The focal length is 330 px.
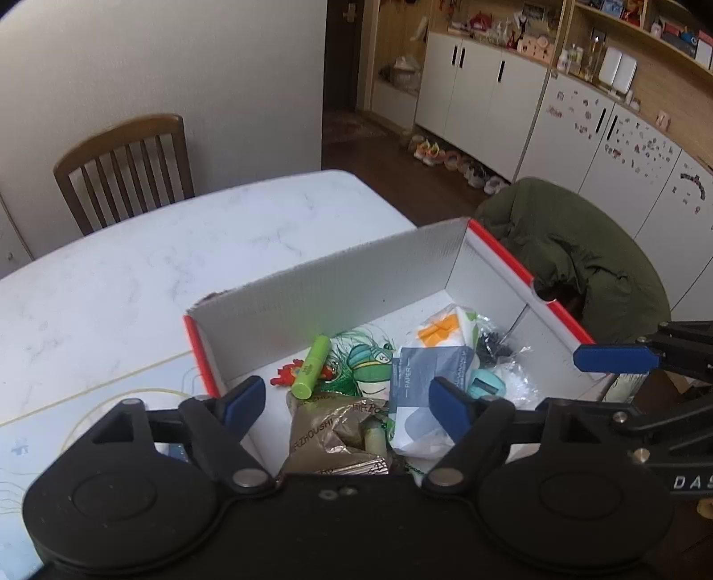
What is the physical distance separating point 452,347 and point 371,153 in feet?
7.657

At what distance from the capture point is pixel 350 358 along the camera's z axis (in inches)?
10.84

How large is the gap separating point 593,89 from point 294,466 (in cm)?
191.6

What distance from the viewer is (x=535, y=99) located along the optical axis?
1376 millimetres

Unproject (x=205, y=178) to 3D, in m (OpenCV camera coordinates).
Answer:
(-0.551, -0.478, 1.111)

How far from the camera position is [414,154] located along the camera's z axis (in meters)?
2.228

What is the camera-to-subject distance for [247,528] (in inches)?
1.81

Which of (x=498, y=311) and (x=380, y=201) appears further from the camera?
(x=380, y=201)

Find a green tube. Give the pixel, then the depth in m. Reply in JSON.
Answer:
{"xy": [311, 367], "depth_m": 0.276}

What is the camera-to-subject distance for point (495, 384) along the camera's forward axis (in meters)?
0.253

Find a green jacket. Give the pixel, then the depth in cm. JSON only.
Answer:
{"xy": [575, 249], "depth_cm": 57.2}

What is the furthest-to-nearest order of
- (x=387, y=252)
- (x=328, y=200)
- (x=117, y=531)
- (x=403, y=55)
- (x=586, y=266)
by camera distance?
(x=403, y=55)
(x=586, y=266)
(x=328, y=200)
(x=387, y=252)
(x=117, y=531)

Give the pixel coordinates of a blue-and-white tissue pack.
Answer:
(427,379)

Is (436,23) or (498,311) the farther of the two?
(436,23)

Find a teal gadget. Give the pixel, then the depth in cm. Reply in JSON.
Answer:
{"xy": [485, 384], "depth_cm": 25.7}

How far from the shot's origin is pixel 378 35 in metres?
2.181

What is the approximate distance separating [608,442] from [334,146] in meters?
2.574

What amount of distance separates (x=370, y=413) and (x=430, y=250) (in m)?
0.171

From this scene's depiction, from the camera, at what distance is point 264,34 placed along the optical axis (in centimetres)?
81.2

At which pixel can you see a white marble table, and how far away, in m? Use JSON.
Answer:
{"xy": [178, 249], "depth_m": 0.416}

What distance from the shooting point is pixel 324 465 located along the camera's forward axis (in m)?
0.225

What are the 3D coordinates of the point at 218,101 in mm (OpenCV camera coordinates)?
(-455, -697, 920)

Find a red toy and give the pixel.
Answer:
(287, 374)
